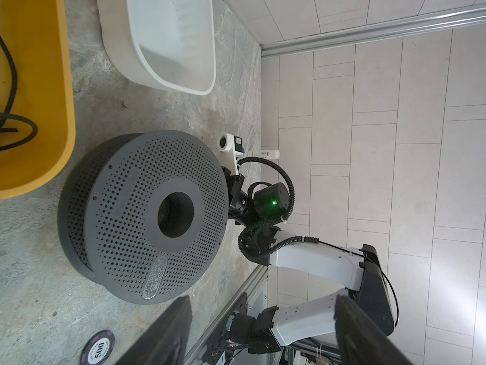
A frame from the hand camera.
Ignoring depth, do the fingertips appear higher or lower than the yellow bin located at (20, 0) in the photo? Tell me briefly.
The fingertips are lower in the photo.
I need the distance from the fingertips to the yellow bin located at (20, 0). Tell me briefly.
Estimated at 11.4 in.
